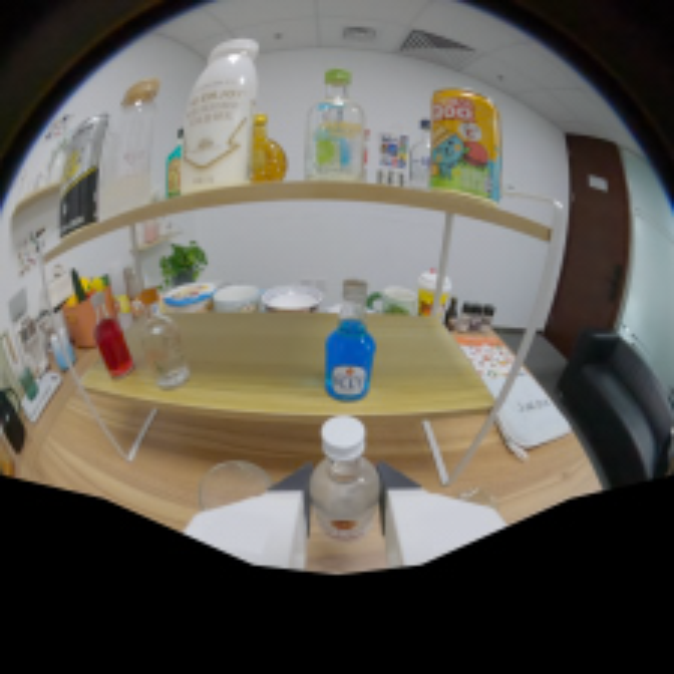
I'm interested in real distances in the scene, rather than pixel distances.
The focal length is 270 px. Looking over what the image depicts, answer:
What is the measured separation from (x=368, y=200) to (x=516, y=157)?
255.4cm

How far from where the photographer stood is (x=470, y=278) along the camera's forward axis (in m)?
2.048

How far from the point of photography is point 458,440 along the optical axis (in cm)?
36.6

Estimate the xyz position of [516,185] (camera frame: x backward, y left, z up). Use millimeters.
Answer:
(-1580, -1572, 1356)

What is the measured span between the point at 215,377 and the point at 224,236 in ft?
6.373

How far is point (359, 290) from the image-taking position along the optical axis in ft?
0.604

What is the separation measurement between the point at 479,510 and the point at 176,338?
252mm

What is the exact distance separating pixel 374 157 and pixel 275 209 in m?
0.824

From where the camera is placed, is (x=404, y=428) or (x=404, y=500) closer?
(x=404, y=500)

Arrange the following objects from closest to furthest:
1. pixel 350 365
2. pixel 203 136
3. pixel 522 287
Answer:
pixel 203 136, pixel 350 365, pixel 522 287

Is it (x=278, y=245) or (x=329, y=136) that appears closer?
(x=329, y=136)

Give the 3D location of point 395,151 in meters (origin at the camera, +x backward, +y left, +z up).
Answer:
(-1.521, -0.426, 1.364)

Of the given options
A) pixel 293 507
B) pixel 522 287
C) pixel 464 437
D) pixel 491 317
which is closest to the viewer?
pixel 293 507

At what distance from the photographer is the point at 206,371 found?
246 mm

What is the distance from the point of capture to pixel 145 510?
216 millimetres

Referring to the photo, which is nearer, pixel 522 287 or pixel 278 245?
pixel 278 245

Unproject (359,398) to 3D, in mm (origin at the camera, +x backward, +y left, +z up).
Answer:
(-222, -19, -52)

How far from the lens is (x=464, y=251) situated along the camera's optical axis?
75.73 inches

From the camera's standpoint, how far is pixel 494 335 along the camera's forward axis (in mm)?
681

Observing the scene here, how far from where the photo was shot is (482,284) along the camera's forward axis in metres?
2.075

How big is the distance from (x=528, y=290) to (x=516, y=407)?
94.31 inches

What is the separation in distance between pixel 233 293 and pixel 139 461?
46.0 centimetres

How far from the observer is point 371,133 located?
144.8cm
